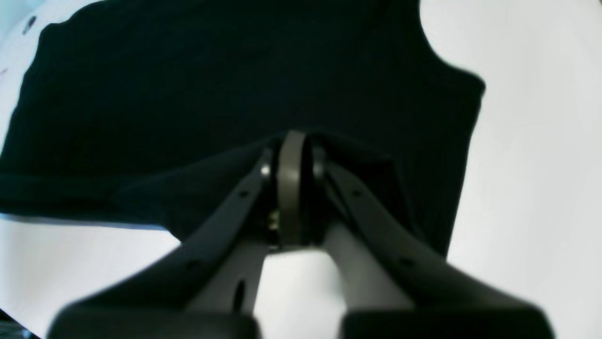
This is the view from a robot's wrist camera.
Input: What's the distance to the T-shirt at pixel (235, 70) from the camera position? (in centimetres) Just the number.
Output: 32.0
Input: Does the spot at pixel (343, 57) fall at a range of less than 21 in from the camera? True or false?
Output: true
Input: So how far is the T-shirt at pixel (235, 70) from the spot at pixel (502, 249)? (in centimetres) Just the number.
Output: 32.4
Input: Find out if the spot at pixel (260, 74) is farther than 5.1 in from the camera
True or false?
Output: true
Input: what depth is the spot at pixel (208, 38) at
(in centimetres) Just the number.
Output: 34.3
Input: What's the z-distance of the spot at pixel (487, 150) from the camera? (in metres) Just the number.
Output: 0.223
